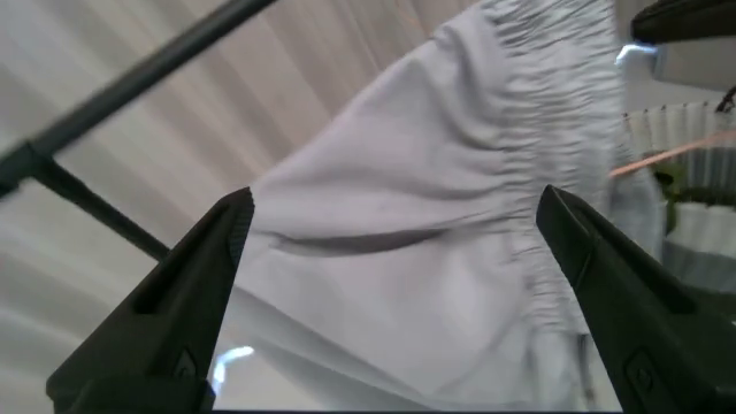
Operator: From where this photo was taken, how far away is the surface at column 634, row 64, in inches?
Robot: 62.9
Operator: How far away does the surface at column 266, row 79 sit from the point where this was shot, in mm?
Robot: 1035
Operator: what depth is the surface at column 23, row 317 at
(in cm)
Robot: 103.9
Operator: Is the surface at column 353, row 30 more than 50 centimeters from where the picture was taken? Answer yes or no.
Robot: yes
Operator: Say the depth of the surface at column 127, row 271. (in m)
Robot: 1.123
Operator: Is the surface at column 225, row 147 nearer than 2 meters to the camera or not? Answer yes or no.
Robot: yes
